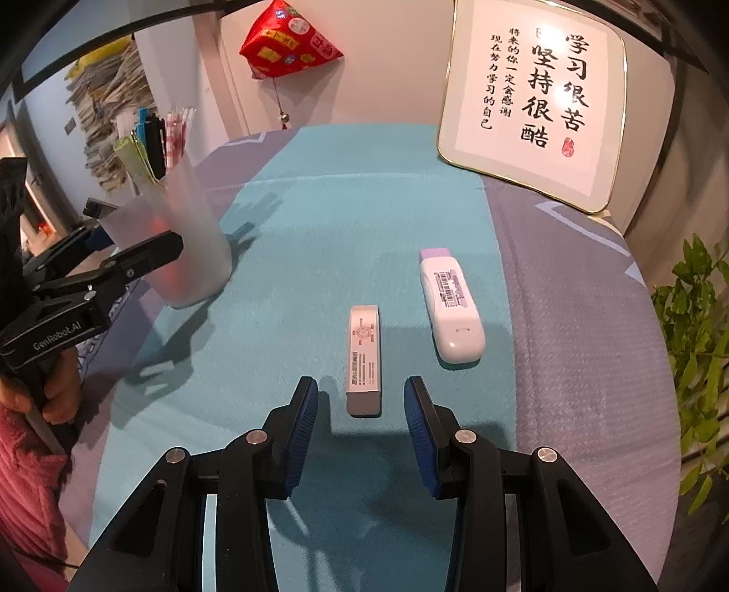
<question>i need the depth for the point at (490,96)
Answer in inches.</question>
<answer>It's about 7.8 inches away.</answer>
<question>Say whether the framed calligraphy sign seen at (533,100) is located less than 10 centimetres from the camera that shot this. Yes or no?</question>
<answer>No.</answer>
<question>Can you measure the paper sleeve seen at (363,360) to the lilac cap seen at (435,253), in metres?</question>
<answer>Roughly 0.083 metres.</answer>
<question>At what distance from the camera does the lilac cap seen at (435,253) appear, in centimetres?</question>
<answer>Somewhere near 17.1 centimetres.</answer>
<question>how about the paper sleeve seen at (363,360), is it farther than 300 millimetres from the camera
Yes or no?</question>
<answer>No.</answer>
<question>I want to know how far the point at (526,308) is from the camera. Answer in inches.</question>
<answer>Roughly 6.1 inches.</answer>
